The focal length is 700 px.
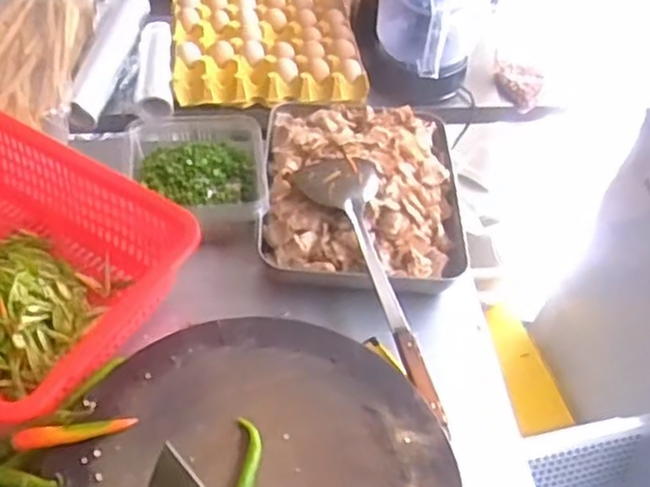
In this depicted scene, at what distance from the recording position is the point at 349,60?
111.2 cm

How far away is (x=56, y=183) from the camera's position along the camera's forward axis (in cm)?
76.6

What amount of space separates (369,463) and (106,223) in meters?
0.38

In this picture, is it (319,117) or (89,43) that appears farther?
(89,43)

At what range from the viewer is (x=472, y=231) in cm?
145.8

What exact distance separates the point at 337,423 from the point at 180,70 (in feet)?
2.14

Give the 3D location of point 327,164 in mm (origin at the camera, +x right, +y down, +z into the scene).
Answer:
(4, -93, 815)

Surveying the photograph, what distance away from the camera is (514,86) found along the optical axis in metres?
1.17

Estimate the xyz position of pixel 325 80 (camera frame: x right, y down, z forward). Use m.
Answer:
(0.000, -0.251, 1.071)

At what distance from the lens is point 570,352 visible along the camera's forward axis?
1.53 m

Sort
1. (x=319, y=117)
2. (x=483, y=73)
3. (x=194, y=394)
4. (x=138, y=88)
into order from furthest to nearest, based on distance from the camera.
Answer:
(x=483, y=73), (x=138, y=88), (x=319, y=117), (x=194, y=394)

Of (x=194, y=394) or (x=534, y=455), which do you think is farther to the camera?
(x=534, y=455)

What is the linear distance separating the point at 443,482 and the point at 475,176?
109.1cm

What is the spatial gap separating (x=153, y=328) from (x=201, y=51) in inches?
20.54

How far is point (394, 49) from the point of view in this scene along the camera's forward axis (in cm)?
111.4

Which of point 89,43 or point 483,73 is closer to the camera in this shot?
point 89,43

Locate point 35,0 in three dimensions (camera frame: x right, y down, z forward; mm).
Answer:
(-471, -395, 1127)

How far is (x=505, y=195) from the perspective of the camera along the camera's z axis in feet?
5.09

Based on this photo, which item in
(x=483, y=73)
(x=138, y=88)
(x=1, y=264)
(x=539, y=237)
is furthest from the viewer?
(x=539, y=237)

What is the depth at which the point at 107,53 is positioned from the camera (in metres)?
1.07

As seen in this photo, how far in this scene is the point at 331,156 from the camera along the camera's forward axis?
33.33 inches

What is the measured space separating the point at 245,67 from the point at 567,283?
2.685 feet

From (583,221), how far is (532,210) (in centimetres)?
11.2
